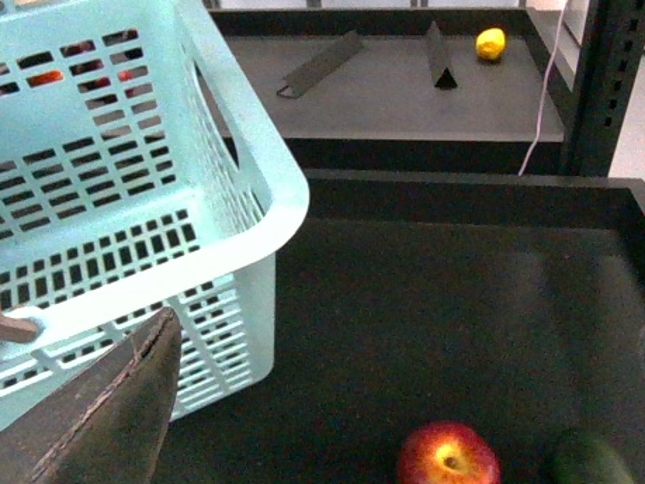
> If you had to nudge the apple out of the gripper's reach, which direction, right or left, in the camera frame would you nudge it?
right
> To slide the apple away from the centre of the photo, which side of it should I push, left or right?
left
